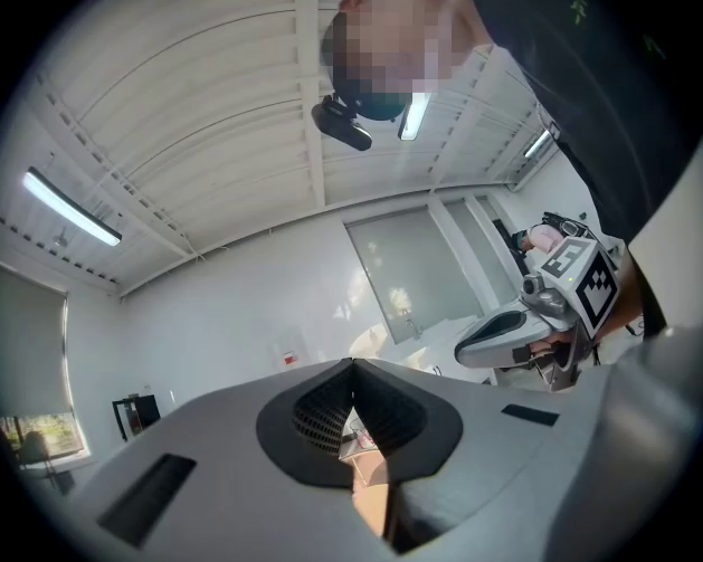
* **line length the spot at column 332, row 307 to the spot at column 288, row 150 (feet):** 6.1
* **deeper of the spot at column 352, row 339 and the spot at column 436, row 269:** spot at column 436, row 269
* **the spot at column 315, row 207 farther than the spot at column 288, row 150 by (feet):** 2.5
